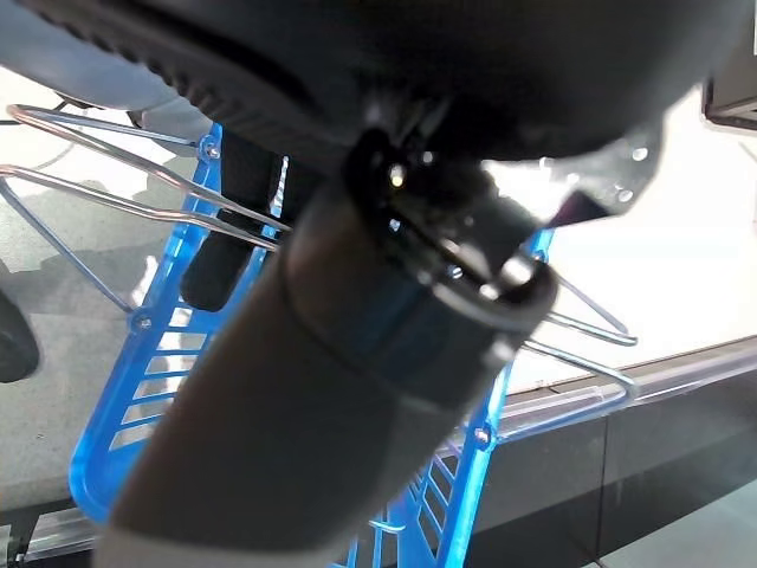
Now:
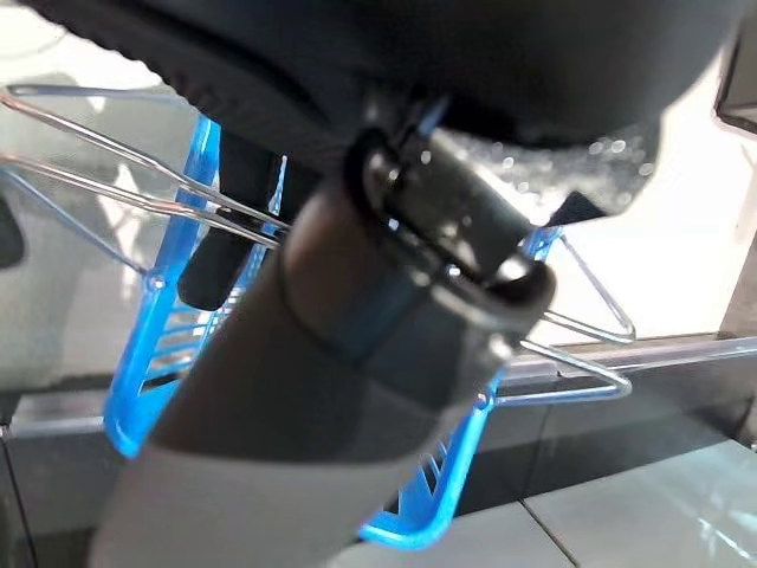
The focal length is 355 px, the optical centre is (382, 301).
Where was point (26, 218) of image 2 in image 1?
[38, 326]
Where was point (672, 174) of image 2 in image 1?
[675, 182]
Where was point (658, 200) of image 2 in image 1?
[667, 209]
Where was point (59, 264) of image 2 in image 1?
[72, 368]
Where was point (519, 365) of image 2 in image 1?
[563, 403]
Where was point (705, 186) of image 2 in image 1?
[712, 187]
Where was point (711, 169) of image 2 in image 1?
[714, 170]
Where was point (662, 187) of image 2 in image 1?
[669, 196]
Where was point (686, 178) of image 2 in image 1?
[691, 183]
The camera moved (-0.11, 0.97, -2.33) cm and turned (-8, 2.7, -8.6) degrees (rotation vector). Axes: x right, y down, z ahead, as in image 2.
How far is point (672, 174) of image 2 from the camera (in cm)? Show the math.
Same point in image 1: (675, 182)
Lens distortion: small
With the camera's turn undone = (675, 182) rotated by (8, -2.7, 8.6) degrees = (679, 176)
Parallax in x = 679 − 672 = 7 px, too small to triangulate
Depth by eye ≈ 83.3 cm
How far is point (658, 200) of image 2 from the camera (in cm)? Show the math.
Same point in image 1: (667, 209)
Lens distortion: small
With the camera's turn undone = (667, 209) rotated by (8, -2.7, 8.6) degrees = (665, 202)
Parallax in x = 665 − 658 = 7 px, too small to triangulate
Depth by eye ≈ 84.2 cm
